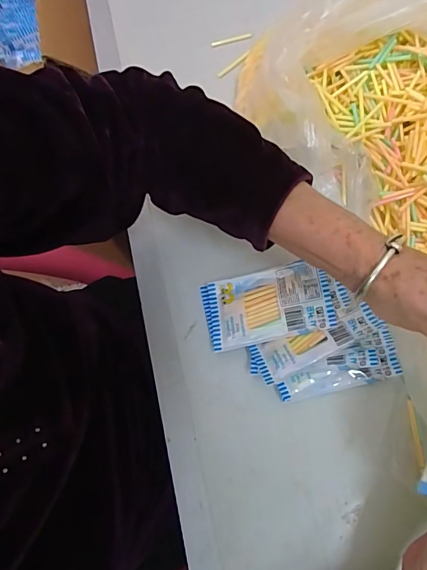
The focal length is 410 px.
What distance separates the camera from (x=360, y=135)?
15.62 inches

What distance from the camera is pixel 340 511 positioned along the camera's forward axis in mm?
306

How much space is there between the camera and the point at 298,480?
31.9 centimetres

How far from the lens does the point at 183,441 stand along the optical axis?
34.6 cm

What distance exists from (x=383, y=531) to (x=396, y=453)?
2.32 inches

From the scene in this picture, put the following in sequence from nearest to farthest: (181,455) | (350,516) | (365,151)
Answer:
1. (350,516)
2. (181,455)
3. (365,151)

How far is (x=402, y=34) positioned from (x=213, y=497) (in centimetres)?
46.9

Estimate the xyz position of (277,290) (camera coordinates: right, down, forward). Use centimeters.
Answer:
(5.6, 0.6, 35.4)

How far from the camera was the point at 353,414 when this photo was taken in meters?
0.328

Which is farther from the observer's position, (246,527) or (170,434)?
(170,434)

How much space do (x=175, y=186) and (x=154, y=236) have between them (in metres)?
0.107

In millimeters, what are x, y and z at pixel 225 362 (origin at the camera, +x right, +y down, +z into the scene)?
(11, 69, 363)

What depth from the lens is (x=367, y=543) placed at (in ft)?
0.971

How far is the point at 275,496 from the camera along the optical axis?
31.9cm

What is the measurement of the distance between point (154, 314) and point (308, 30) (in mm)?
291

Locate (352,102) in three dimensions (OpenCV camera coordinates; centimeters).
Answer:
(14.1, -18.3, 41.5)

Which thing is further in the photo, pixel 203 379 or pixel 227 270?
pixel 227 270

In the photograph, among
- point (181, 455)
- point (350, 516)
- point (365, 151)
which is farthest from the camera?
point (365, 151)

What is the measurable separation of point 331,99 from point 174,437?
0.355 metres

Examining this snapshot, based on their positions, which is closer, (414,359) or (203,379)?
(414,359)

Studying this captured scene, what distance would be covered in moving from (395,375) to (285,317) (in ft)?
0.343

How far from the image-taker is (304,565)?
0.979 ft

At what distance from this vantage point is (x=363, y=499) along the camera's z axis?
1.003 ft
